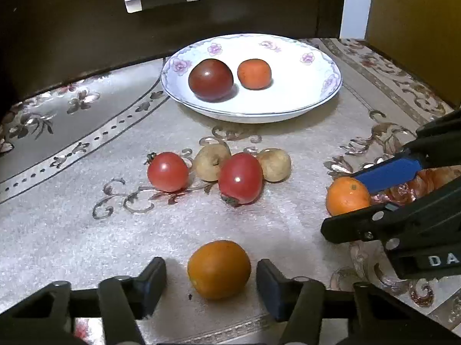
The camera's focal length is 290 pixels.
Input: What depth would a depth sensor at the camera report for the orange fruit at (220, 267)?
Output: Somewhere near 13.9 cm.
Input: narrower than 4.6 cm, the small red round tomato at (241, 177)?
Output: yep
Input: the orange fruit at (220, 267), width
Output: Looks like 3.3 cm.
Input: How far does the white flowered plate at (307, 78) sit from the dark red tomato at (211, 80)?
Output: Straight line: 11.2 cm.
